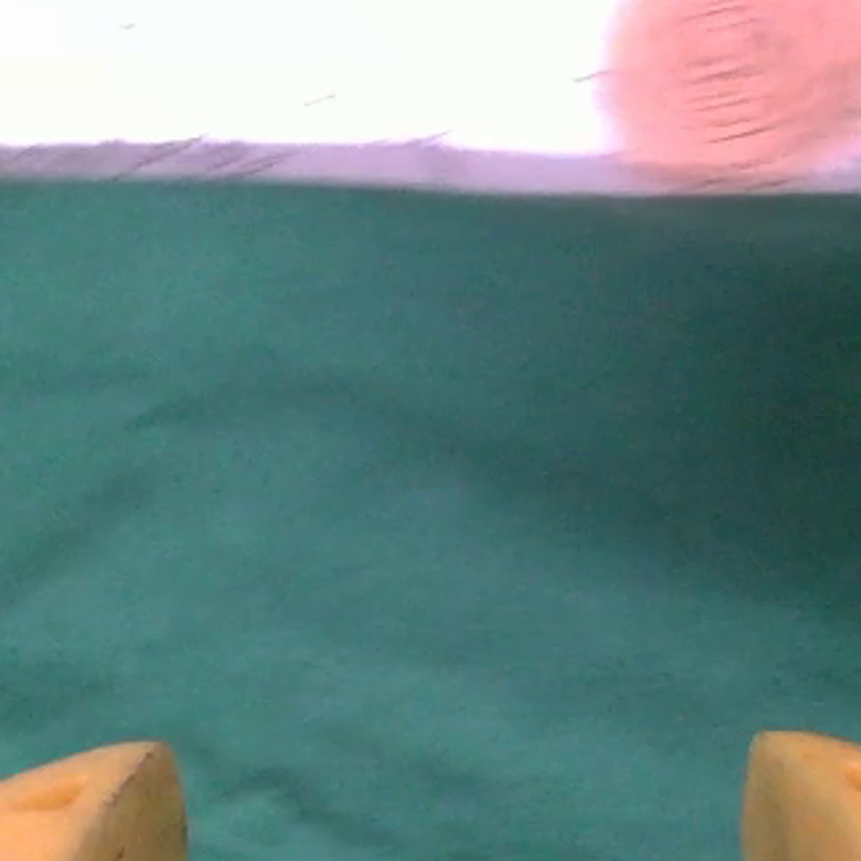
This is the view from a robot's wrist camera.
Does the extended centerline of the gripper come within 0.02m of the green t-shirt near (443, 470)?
yes
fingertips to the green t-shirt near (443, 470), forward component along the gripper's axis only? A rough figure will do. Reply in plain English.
Along the tool axis, the green t-shirt near (443, 470) sits beyond the tool tip by 7cm.
